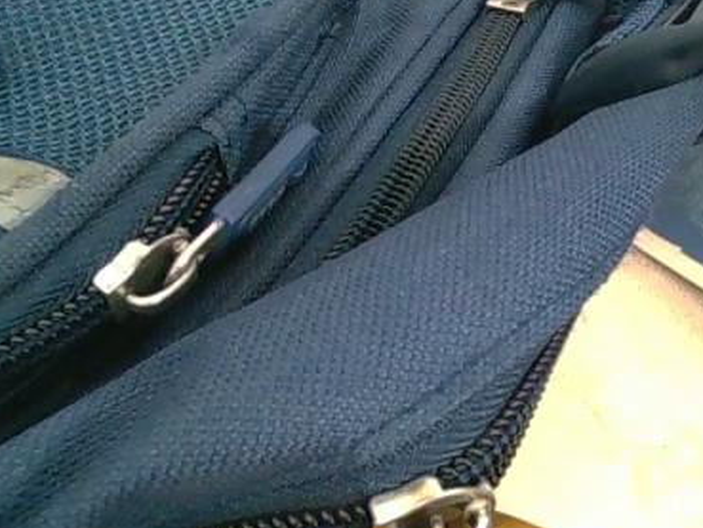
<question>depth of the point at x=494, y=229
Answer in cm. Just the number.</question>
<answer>9.0</answer>
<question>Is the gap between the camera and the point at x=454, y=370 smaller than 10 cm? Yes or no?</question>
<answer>yes</answer>
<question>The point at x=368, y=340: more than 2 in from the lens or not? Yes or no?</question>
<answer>yes</answer>
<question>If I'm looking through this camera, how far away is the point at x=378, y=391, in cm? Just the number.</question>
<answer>7.4</answer>
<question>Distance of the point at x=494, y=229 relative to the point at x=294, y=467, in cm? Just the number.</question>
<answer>3.8</answer>
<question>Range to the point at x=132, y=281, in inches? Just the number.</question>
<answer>3.9</answer>
